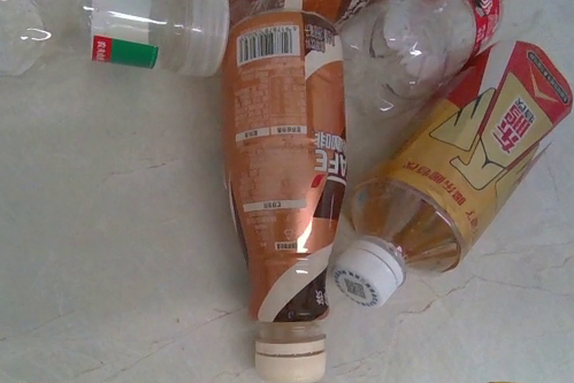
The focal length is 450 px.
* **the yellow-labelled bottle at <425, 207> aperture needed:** 5.6 cm
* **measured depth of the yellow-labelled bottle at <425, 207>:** 20.7 cm
